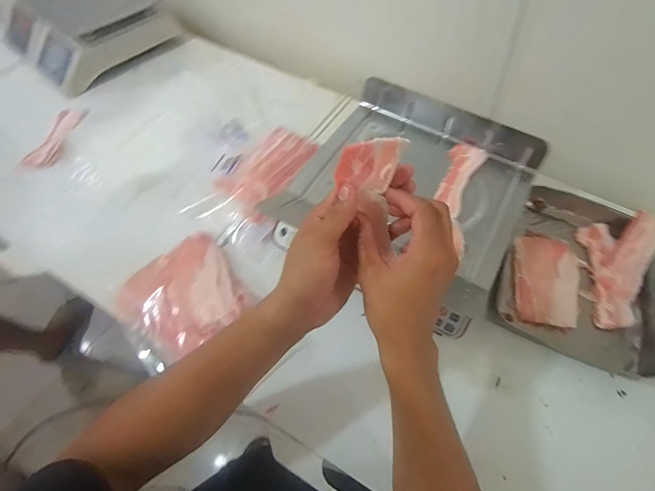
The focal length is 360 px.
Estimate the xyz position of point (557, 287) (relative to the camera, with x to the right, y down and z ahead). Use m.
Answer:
(0.389, 0.070, 0.575)

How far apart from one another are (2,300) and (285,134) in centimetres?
129.7

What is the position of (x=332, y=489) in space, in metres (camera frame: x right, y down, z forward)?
(0.010, 0.323, 0.502)

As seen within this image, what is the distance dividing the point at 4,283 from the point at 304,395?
54.87 inches

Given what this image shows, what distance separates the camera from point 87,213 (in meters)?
0.773

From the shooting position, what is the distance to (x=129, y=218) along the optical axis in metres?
0.742

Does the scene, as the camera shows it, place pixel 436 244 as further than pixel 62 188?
No

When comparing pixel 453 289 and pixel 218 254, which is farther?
pixel 218 254

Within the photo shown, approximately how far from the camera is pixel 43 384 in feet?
5.176

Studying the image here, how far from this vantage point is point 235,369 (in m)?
0.357

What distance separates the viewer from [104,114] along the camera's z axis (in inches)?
33.72

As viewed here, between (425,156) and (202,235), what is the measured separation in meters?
0.420

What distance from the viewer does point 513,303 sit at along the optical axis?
1.900 ft

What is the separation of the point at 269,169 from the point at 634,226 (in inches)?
27.00

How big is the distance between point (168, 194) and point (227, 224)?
15.2cm

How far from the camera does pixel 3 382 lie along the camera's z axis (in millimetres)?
1483

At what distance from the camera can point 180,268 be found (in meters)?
0.640

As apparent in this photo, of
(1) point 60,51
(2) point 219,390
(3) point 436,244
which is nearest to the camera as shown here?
(3) point 436,244

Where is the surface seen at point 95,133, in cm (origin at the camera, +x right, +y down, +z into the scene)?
(-50.0, -24.6, 82.5)

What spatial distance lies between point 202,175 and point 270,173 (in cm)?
13.6

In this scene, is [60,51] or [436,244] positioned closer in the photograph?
[436,244]

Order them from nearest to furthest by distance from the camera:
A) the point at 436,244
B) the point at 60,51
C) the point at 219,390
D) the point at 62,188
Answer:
the point at 436,244, the point at 219,390, the point at 62,188, the point at 60,51

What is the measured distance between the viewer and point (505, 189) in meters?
0.567
